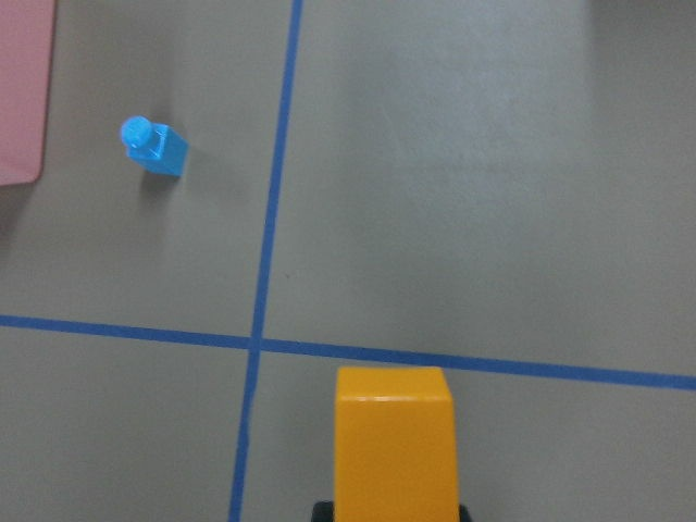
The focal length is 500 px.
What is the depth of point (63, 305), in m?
0.443
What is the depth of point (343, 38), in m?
0.450
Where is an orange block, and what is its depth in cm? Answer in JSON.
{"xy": [395, 459], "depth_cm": 14.2}
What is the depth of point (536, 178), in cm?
39.7
